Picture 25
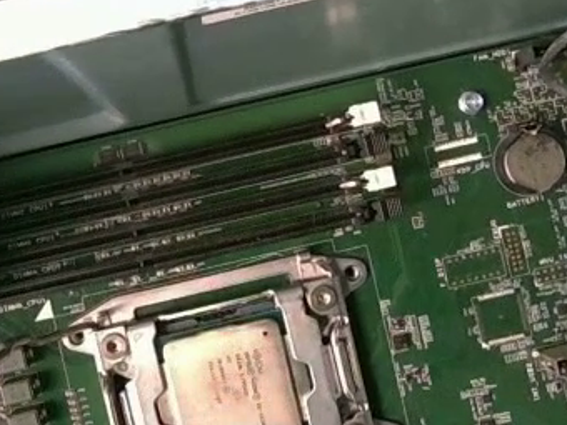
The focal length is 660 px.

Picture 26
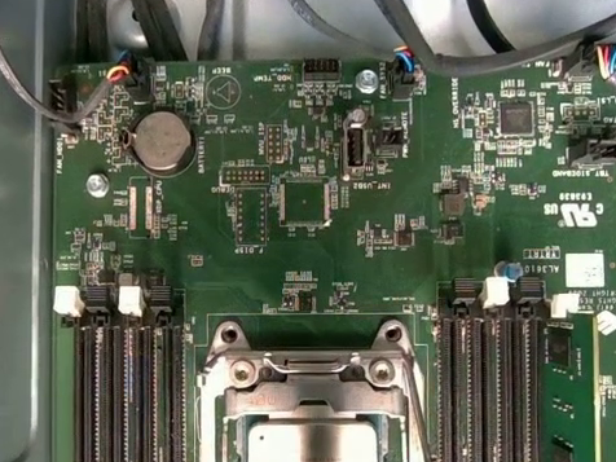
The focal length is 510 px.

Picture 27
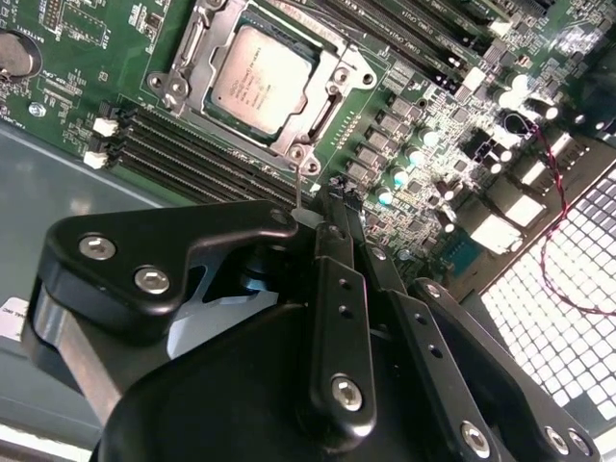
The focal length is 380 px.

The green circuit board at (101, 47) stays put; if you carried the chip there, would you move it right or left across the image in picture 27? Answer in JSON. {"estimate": "left"}
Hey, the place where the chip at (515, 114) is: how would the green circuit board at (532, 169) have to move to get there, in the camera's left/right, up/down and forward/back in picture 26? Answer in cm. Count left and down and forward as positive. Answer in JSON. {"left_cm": 0.6, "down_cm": -1.9, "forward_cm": 0.0}
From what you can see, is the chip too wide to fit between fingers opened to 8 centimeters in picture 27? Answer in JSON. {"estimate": false}
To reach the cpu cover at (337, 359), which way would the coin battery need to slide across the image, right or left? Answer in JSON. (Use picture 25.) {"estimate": "left"}
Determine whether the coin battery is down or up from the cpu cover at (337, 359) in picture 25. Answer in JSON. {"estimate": "up"}
